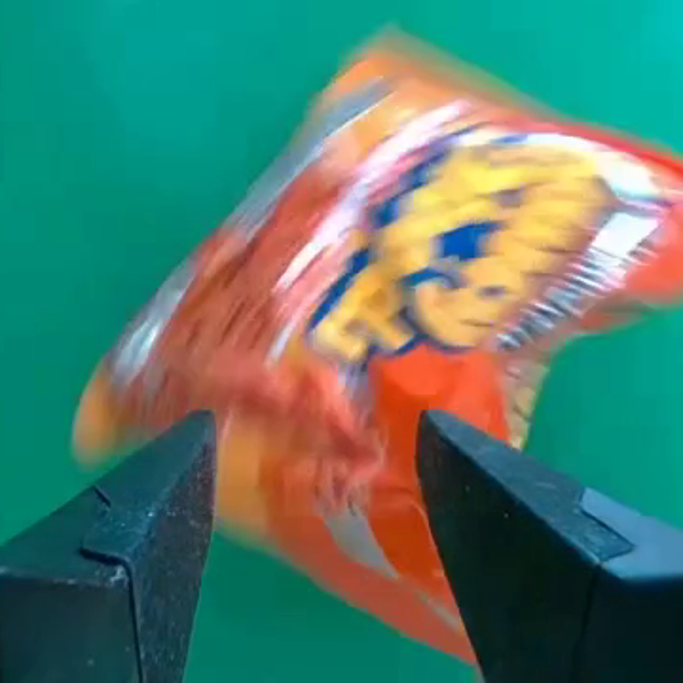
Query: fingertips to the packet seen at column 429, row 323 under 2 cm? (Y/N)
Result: N
